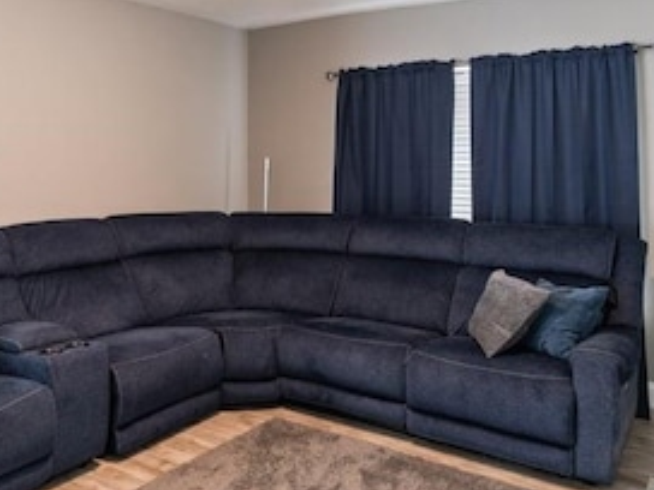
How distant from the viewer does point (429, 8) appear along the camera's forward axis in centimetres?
469

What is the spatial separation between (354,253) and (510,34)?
1.75 meters

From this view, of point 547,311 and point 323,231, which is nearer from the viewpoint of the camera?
point 547,311

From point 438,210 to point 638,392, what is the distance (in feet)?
5.18

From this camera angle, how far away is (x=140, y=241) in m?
4.28

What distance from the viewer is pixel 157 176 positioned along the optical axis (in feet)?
16.2

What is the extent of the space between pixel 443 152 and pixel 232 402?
84.4 inches

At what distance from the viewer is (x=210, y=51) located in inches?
208

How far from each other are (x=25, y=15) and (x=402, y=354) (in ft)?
9.68

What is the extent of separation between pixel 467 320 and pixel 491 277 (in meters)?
0.37

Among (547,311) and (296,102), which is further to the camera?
(296,102)

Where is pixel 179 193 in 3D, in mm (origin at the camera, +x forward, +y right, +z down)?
(5149, -1163, -412)

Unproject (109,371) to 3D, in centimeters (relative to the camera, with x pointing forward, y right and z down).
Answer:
(322, -105, 59)

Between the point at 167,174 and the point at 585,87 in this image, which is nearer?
the point at 585,87

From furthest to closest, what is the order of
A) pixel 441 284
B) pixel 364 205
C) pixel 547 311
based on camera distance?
pixel 364 205 → pixel 441 284 → pixel 547 311

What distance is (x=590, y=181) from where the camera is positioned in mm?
4196

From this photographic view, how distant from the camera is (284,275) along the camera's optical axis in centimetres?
469

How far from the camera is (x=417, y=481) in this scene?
10.5 feet

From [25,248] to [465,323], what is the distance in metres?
2.50

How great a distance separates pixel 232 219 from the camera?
16.2 ft

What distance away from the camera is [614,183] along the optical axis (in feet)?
13.5

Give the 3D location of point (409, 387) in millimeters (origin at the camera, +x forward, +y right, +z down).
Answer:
(3583, 392, 694)

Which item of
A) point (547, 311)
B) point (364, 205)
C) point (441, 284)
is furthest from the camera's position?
point (364, 205)
